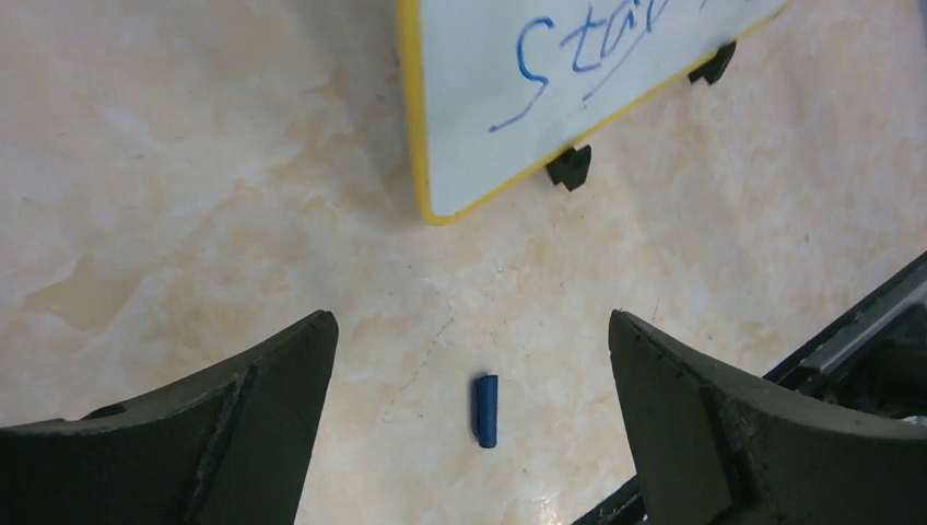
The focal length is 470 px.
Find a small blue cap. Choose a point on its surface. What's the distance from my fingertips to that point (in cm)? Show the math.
Where the fingertips would meet: pixel (471, 324), depth ≈ 14.9 cm
Small blue cap: pixel (487, 409), depth ≈ 27.4 cm
Forward = object depth - fingertip depth = 27.4 - 14.9 = 12.5 cm
Right of the fingertips ≈ 0.9 cm
Down from the fingertips ≈ 6.6 cm
Total distance = √(forward² + right² + down²) = √(12.5² + 0.9² + 6.6²) = 14.2 cm
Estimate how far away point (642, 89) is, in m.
0.290
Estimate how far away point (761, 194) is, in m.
0.393
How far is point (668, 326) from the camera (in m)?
0.346
